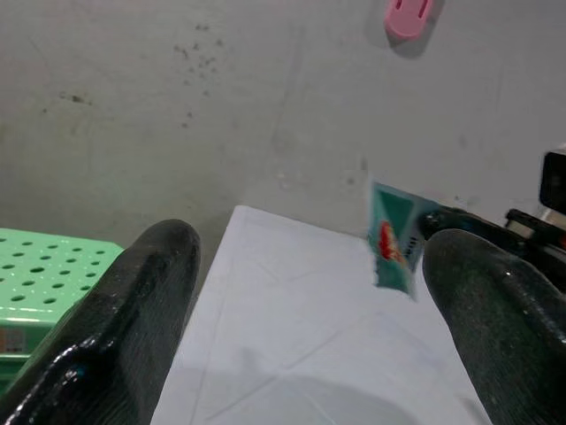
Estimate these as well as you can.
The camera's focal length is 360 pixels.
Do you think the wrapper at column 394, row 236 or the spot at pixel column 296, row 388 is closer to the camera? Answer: The wrapper at column 394, row 236.
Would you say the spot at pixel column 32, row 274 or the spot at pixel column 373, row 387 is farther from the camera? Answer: The spot at pixel column 32, row 274.
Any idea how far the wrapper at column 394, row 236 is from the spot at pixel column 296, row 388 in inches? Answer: Around 6.7 inches.
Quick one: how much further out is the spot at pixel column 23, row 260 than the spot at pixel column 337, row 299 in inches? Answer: Around 3.0 inches.
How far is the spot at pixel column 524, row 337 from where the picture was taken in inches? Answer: Around 2.5 inches.
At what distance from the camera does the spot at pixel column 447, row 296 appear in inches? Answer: Around 3.6 inches.
